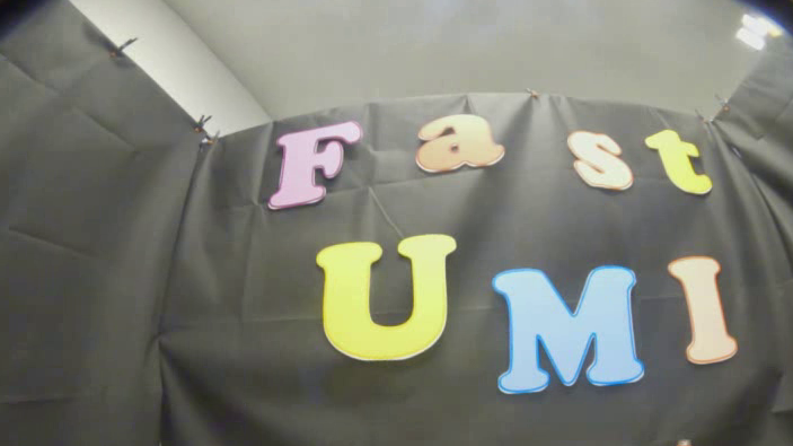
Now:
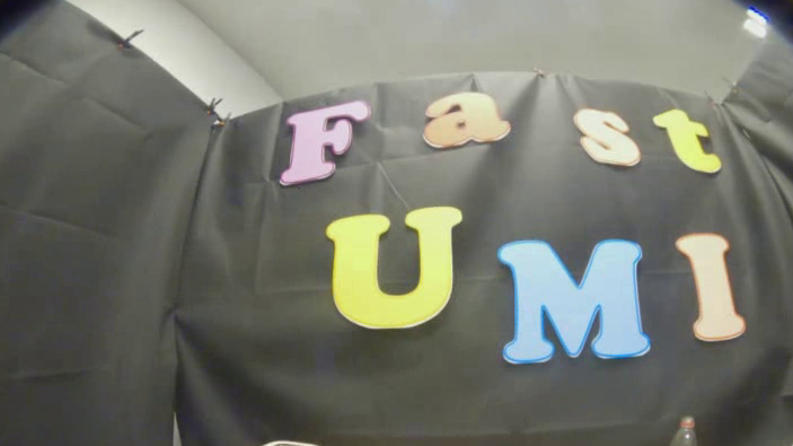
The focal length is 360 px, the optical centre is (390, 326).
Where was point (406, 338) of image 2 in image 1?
[399, 368]
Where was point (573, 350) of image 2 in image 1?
[568, 379]
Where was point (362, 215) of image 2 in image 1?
[354, 242]
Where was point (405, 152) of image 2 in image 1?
[397, 177]
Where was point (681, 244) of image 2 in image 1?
[674, 268]
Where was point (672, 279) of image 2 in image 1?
[665, 304]
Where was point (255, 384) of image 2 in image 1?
[243, 414]
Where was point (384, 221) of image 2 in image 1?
[376, 249]
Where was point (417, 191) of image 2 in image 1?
[410, 217]
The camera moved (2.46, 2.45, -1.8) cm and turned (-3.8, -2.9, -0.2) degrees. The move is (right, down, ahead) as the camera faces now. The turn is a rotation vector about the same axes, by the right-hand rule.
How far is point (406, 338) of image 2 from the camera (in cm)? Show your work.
Match in image 1: (399, 368)
Lens distortion: small
Without the rotation = (399, 368) rotated by (3.8, 2.9, 0.2) degrees = (417, 344)
Parallax in x = 417 - 406 = 11 px
Pixels from centre = 417 - 390 = 27 px
Depth = (focal length * move right - pixels from centre * move ahead) / parallax = (360 * 2.46 - 27 * (-1.8)) / 11 = (885.6 - (-48.6)) / 11 = 934.2 / 11 = 84.9 cm
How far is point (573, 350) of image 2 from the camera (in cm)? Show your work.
Match in image 1: (568, 379)
Lens distortion: too large to triangulate
Estimated depth ~ 76.4 cm
